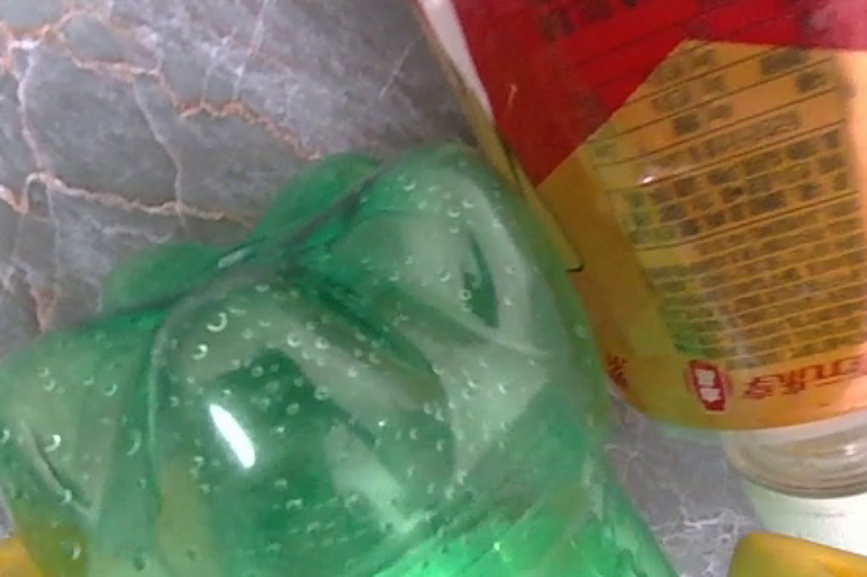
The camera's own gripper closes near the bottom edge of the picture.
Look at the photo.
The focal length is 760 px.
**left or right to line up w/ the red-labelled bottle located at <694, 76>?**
Relative to my fingers, the red-labelled bottle located at <694, 76> is on my right.

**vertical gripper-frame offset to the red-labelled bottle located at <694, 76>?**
In end-effector coordinates, the vertical delta from the gripper's pointing axis to the red-labelled bottle located at <694, 76> is 0.06 meters up.

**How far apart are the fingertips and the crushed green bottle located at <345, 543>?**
The gap from the gripper tips to the crushed green bottle located at <345, 543> is around 0.03 meters.

